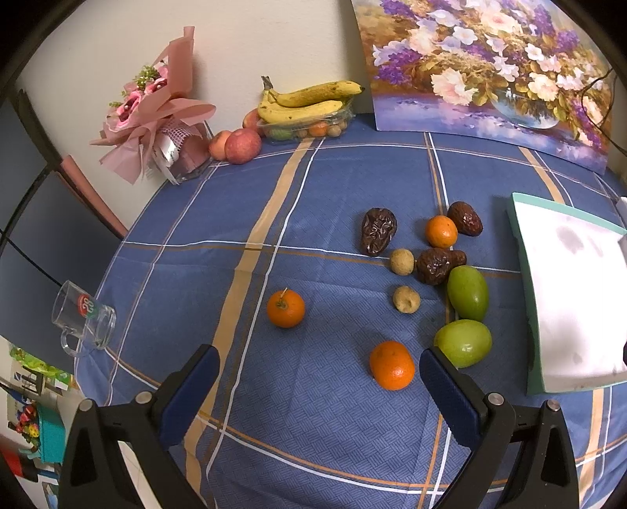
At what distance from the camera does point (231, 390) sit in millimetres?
206

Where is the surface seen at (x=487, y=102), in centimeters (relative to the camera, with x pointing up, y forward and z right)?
(30.7, 25.9, 30.3)

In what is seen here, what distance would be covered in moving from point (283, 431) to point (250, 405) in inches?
1.61

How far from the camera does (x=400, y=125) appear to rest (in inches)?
14.15

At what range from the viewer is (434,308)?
0.201 m

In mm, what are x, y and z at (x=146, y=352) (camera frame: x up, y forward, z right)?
(-103, 251, -227)

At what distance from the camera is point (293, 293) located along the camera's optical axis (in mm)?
221

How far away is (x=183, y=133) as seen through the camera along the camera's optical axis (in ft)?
1.126

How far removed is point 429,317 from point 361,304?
65mm

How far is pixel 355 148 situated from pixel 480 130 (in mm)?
248

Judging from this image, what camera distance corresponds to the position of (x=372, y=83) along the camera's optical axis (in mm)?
313

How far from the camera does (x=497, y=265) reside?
0.202 meters

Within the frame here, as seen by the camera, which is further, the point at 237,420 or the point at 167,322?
the point at 167,322

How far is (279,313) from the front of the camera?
214mm

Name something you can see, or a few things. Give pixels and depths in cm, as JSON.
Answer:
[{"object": "round orange tangerine", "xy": [392, 365], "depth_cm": 15.9}]

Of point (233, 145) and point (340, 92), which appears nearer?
point (340, 92)

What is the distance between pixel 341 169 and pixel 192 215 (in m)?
0.264
